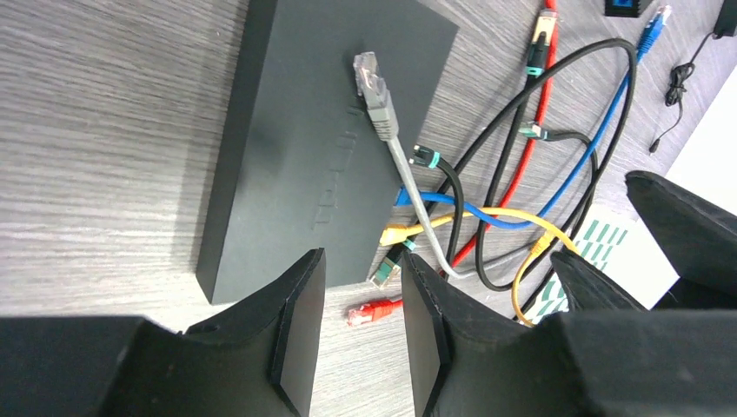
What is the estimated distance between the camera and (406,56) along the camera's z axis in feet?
0.594

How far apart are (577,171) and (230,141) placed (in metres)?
0.385

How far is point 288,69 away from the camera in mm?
148

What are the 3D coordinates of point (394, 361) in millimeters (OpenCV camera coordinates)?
(26, 155, 381)

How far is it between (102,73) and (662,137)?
29.59 inches

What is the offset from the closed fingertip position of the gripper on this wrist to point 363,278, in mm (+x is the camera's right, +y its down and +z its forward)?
(0, 26, 91)

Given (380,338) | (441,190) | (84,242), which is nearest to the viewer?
(84,242)

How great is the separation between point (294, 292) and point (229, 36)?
0.376 feet

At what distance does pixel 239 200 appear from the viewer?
0.161 m

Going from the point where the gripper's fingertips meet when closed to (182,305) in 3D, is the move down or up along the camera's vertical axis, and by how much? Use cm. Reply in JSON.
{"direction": "down", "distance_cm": 3.2}

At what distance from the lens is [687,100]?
1.981ft

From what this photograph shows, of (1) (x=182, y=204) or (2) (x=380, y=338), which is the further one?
(2) (x=380, y=338)

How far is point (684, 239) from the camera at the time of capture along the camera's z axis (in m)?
0.164

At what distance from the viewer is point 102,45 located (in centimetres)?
12.9

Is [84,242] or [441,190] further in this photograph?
[441,190]

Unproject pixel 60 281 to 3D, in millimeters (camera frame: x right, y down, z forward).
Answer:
(-129, 30, 155)

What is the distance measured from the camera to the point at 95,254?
6.24 inches

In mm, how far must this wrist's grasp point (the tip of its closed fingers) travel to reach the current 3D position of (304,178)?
50

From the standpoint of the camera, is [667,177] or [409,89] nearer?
[409,89]

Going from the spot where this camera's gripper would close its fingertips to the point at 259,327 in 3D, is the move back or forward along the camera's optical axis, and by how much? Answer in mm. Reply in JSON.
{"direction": "back", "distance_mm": 78}

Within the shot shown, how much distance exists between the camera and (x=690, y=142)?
2.453 feet

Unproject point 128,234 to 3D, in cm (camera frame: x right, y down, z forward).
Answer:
(-10.5, 1.1, 16.3)

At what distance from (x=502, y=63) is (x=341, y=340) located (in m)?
0.244

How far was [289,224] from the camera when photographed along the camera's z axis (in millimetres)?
184

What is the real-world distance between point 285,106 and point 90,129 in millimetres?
72

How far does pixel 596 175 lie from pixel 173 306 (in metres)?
0.489

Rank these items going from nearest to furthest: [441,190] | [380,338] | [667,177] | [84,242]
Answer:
[84,242]
[441,190]
[380,338]
[667,177]
